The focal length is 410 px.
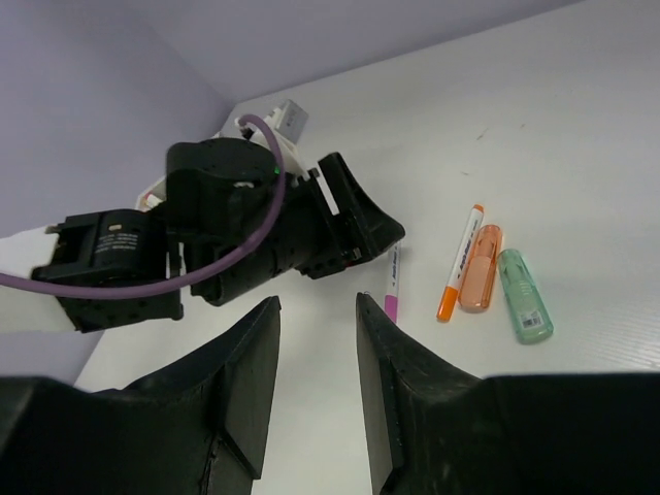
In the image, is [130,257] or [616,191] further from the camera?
[616,191]

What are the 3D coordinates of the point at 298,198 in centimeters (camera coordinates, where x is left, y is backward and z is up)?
(2.7, -32.7, 4.2)

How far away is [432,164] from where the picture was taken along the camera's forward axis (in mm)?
480

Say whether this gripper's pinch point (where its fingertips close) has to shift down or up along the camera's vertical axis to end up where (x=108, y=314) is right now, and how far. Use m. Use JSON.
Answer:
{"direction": "down", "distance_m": 0.024}

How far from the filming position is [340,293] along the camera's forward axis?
466 mm

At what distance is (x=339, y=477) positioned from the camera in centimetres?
35.8

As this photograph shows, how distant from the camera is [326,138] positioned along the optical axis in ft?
2.12

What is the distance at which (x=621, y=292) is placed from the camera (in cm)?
29.8

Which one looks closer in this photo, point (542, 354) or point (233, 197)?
point (233, 197)

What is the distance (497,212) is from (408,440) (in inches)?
14.93

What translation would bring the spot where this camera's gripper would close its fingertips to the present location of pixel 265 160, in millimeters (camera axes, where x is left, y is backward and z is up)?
(38, -113, 77)

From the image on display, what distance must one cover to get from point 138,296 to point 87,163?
2.087ft

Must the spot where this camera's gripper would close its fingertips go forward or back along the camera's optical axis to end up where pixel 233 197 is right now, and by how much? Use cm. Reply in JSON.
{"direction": "forward", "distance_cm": 9.9}

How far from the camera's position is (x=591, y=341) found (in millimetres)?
294

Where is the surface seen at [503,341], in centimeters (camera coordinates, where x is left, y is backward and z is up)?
(-14.0, -33.1, -7.5)

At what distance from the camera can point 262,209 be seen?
264 mm

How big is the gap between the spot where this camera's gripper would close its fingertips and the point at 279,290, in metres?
0.39

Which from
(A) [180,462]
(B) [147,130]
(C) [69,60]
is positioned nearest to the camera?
(A) [180,462]

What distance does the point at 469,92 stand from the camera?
503mm

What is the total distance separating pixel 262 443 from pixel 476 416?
8.9 cm

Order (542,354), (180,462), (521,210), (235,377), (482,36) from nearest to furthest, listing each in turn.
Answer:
(180,462) → (235,377) → (542,354) → (521,210) → (482,36)

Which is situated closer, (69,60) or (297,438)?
(297,438)

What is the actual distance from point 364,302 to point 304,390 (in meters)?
0.33

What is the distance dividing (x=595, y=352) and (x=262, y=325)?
11.01 inches

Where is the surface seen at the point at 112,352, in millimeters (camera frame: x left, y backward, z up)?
(393, -726, -182)

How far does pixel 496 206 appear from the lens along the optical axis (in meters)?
0.40

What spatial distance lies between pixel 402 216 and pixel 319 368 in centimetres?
19.3
